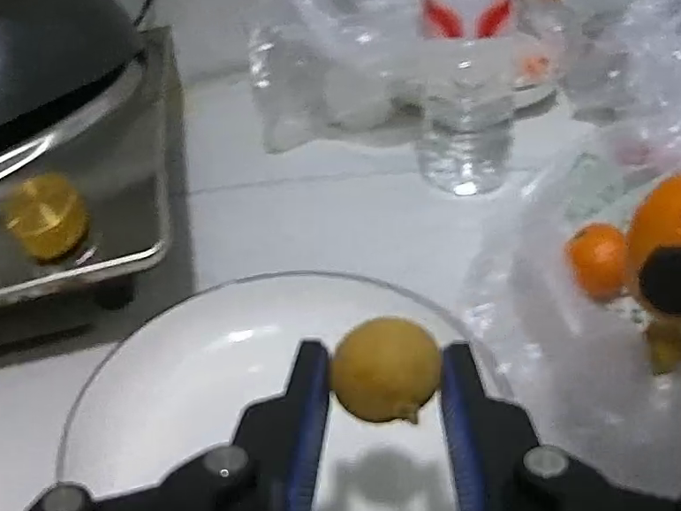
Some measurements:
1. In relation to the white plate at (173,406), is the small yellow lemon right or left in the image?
Right.
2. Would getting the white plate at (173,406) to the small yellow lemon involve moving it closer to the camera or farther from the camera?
Closer.
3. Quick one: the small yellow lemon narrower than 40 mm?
Yes.
